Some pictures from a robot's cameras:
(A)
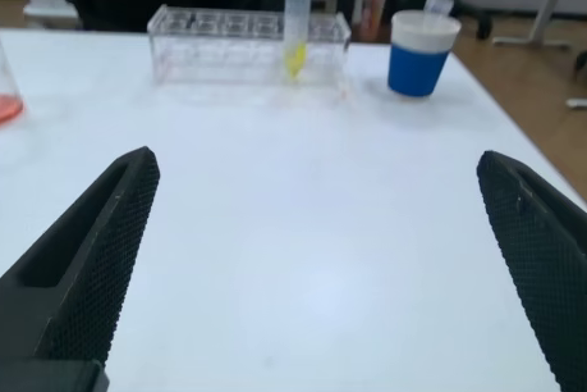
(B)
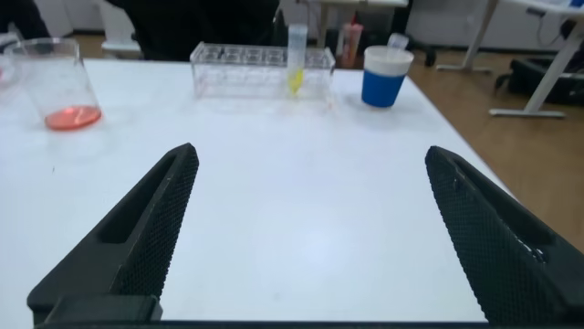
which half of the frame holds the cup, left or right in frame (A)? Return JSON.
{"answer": "right"}
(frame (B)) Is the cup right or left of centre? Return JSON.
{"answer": "right"}
